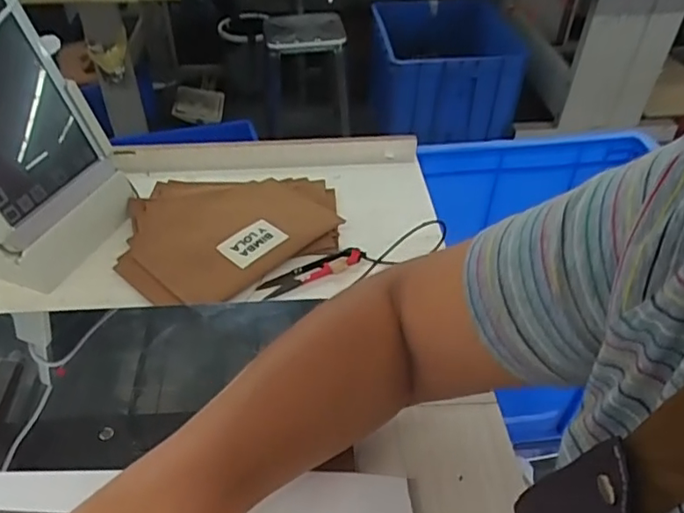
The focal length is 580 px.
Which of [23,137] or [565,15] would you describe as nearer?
[23,137]

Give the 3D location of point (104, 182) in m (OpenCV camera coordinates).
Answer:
(-0.246, -0.075, 0.586)

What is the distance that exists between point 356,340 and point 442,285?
0.07m

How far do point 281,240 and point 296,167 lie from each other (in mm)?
157

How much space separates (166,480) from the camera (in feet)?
0.82

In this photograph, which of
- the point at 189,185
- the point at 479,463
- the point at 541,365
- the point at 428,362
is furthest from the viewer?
the point at 189,185

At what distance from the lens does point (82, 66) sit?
230.2 centimetres

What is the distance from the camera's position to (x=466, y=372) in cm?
34.6

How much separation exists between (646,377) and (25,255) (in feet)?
1.60

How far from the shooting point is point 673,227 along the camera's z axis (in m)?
0.23

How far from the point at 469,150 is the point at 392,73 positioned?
1.43 meters

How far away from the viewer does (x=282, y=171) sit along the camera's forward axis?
0.67 metres

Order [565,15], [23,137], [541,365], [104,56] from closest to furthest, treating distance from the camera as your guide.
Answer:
[541,365]
[23,137]
[104,56]
[565,15]

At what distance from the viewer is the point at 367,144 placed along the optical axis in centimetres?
69.6

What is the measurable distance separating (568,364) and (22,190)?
46.8 cm

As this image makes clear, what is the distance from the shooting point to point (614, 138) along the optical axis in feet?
2.74

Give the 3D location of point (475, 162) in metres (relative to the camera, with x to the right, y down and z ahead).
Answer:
(0.181, -0.127, 0.819)

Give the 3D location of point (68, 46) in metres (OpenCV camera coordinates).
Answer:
(-1.078, -0.815, 2.265)

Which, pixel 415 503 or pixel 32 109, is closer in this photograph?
pixel 415 503

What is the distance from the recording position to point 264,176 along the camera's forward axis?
668mm

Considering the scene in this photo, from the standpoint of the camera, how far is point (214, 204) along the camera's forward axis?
0.61 metres

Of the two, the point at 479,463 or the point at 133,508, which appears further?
the point at 479,463

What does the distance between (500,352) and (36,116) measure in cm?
46.2
